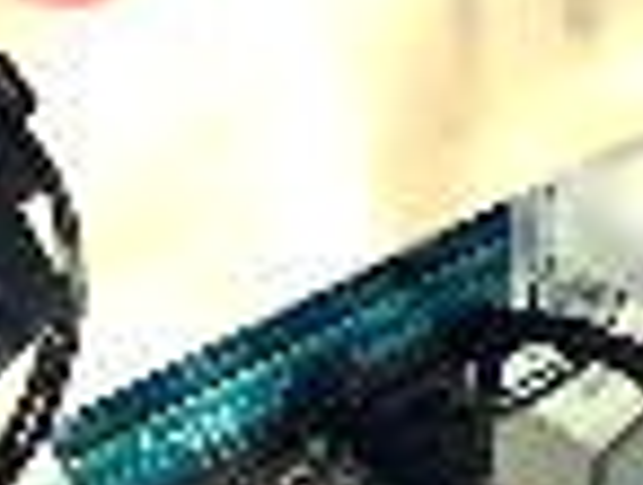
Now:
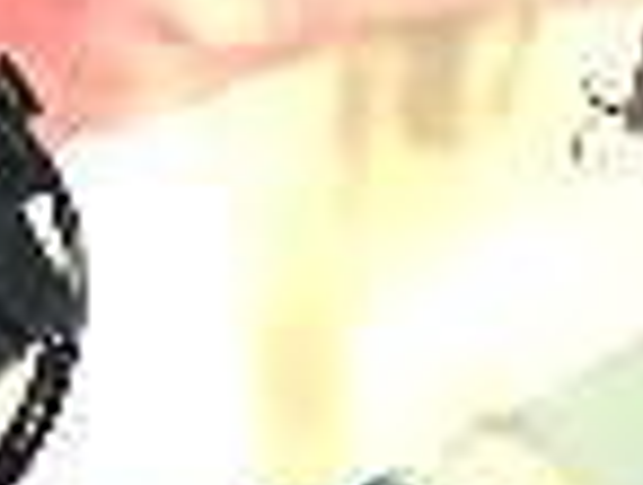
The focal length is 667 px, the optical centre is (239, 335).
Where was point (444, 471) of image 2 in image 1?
[602, 191]
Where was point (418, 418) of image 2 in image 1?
[548, 109]
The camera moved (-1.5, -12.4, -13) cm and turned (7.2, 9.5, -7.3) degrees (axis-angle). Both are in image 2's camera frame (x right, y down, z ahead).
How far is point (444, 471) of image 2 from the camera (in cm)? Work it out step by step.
Same point in image 1: (602, 191)
Lens distortion: too large to triangulate
Depth ≈ 55.1 cm
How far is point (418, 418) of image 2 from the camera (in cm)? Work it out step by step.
Same point in image 1: (548, 109)
Lens distortion: too large to triangulate
Depth ≈ 49.7 cm
